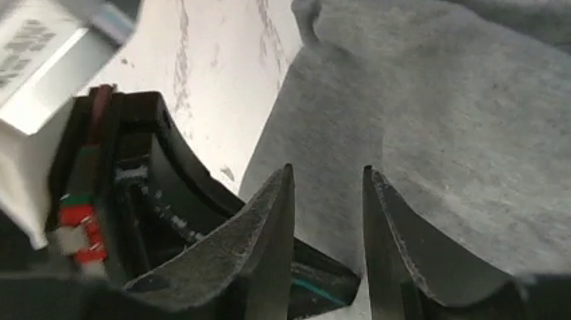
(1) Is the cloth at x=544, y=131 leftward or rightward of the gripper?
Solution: right
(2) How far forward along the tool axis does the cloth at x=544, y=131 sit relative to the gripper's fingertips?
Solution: 4.3 centimeters
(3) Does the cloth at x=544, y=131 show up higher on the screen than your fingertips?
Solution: yes
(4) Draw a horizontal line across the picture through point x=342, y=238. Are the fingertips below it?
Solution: no
